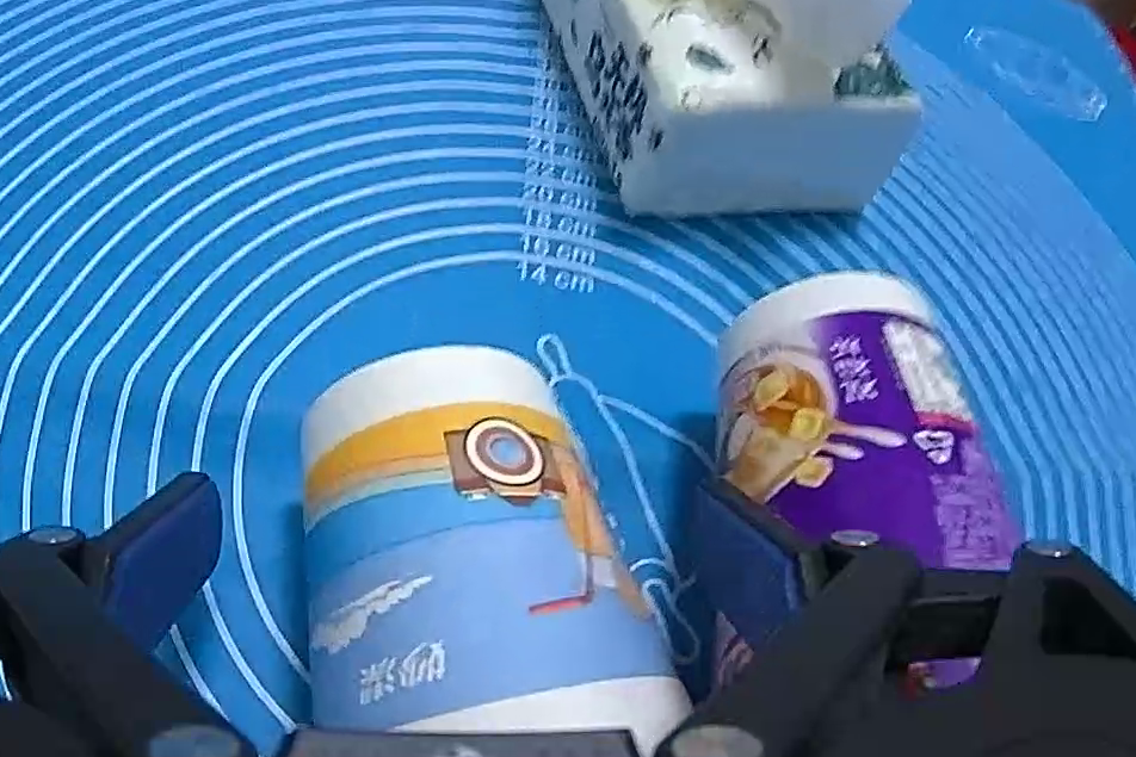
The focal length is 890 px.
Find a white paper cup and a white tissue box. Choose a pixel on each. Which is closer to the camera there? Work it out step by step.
White paper cup: pixel (474, 594), depth ~ 12.1 cm
White tissue box: pixel (733, 78), depth ~ 21.8 cm
Compare the depths: 12.1 < 21.8
Closer to the camera: white paper cup
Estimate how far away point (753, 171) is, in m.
0.24
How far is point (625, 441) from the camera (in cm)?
20.7
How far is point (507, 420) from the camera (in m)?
0.15
